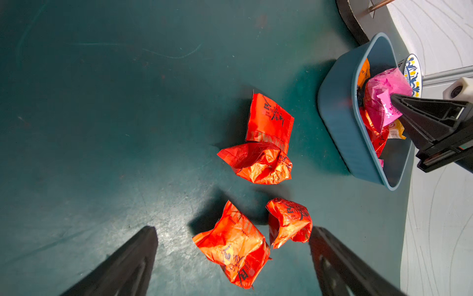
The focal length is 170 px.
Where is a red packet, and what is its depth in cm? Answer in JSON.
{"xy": [258, 161], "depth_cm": 16.8}
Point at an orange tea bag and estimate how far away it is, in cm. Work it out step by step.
Pixel: (234, 246)
Edges: (215, 225), (260, 271)
Size in pixels = sqrt((260 - 215)^2 + (271 - 225)^2) = 64 px
Real size ≈ 6.8 cm
Distance = focal length * real size / size in pixels = 170 * 6.8 / 64 = 18.1 cm
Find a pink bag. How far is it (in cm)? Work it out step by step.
Pixel: (388, 83)
Edges: (373, 77), (399, 116)
Size in pixels = sqrt((399 - 373)^2 + (116 - 77)^2) = 47 px
Real size ≈ 6.6 cm
Distance = focal length * real size / size in pixels = 170 * 6.6 / 47 = 23.9 cm
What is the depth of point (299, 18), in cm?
25.6
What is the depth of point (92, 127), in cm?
13.6
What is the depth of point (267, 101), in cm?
20.3
